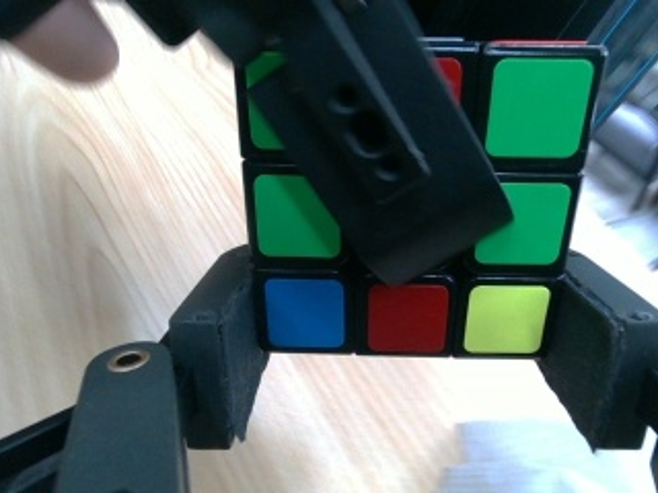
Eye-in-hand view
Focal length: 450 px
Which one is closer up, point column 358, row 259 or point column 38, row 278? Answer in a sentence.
Point column 358, row 259 sits closer.
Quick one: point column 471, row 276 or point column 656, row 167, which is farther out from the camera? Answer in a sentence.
I think point column 656, row 167.
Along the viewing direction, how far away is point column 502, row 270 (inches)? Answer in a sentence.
I'd say 3.1 inches.
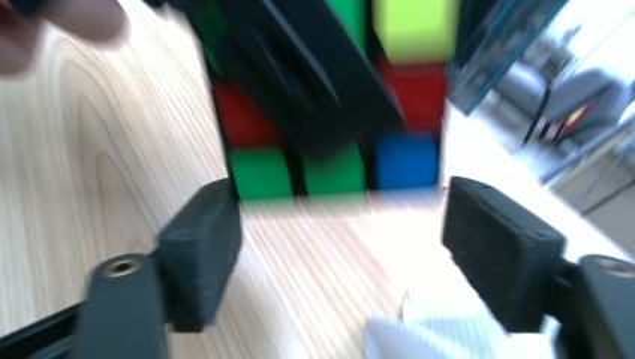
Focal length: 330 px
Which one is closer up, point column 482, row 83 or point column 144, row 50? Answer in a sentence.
Point column 144, row 50 sits closer.
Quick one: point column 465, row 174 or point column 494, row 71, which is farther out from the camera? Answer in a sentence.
I think point column 494, row 71.
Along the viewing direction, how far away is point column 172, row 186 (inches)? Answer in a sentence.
I'd say 7.1 inches.
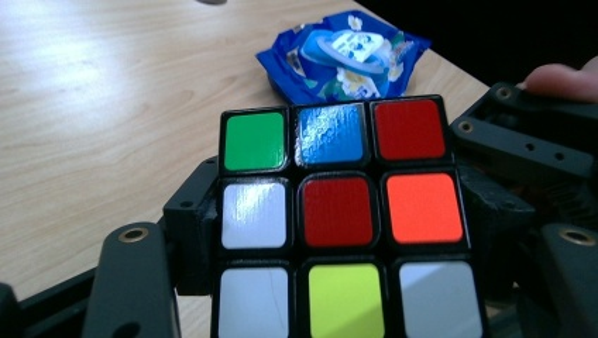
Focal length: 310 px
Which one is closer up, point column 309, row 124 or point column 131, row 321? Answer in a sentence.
Point column 131, row 321 sits closer.
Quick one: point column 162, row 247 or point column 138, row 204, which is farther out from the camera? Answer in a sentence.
I think point column 138, row 204.
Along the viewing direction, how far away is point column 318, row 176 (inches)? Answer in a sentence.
I'd say 3.1 inches.
